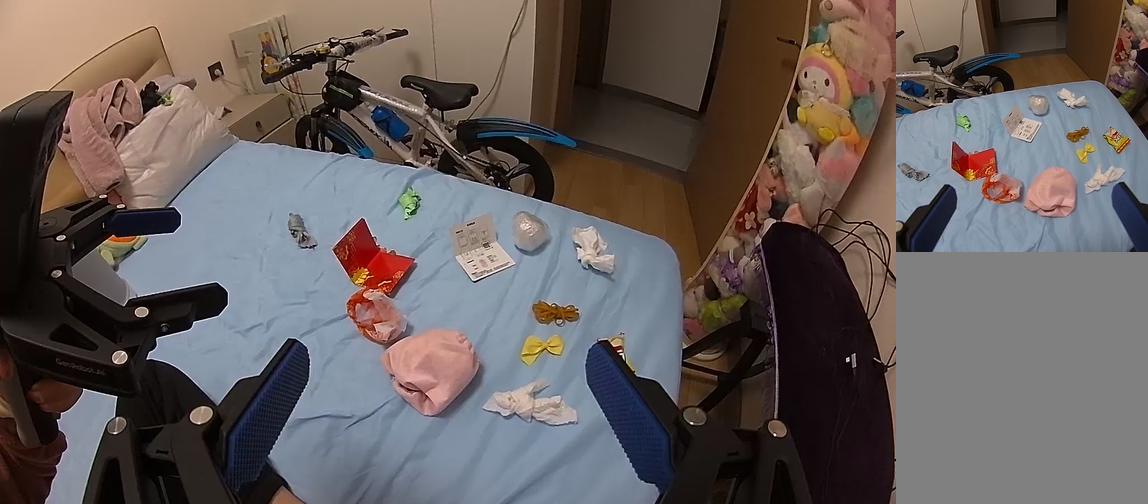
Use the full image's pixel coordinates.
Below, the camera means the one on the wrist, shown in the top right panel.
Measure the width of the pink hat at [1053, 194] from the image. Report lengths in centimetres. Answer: 11.2 centimetres.
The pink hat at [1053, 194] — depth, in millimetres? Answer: 420 millimetres.
